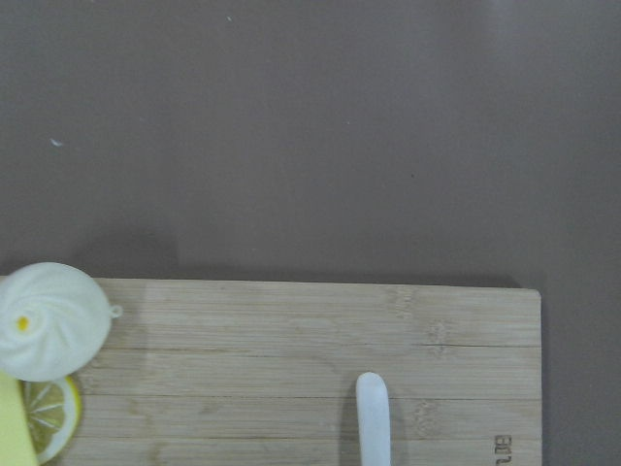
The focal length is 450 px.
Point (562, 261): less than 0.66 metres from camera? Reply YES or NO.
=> YES
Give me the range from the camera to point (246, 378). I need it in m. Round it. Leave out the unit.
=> 0.26
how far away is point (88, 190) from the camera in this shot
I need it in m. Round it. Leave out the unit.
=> 0.27
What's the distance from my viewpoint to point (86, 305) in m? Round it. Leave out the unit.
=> 0.22
